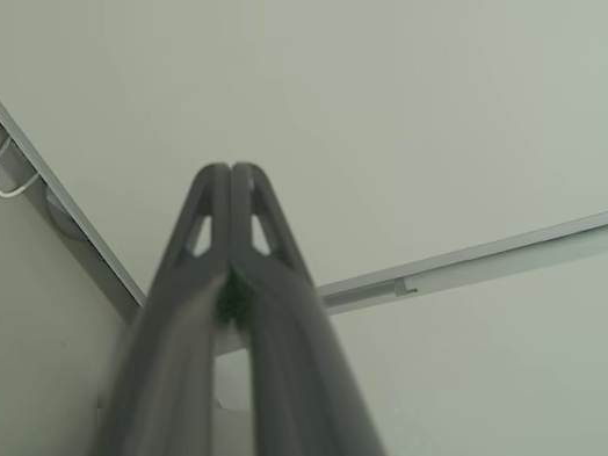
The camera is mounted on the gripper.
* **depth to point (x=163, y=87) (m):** 0.71
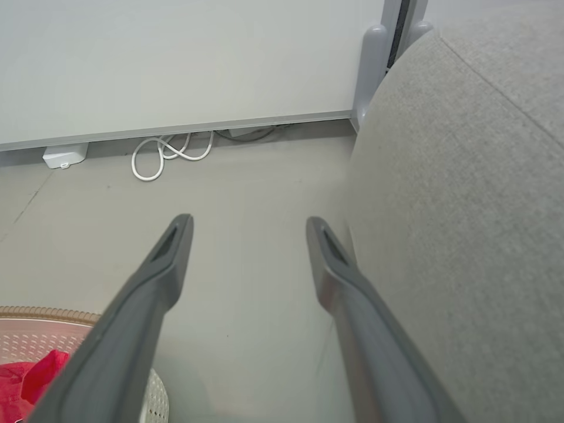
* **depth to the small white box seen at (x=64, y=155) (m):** 0.65
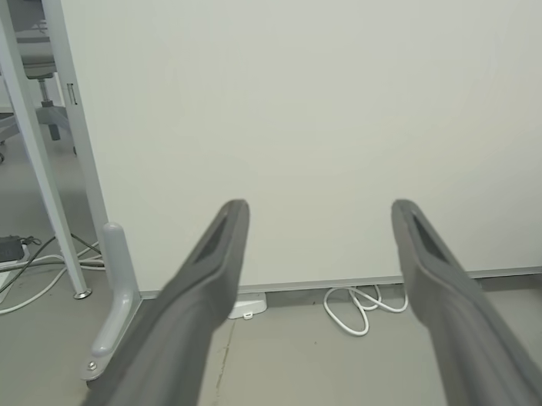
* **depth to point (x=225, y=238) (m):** 0.09
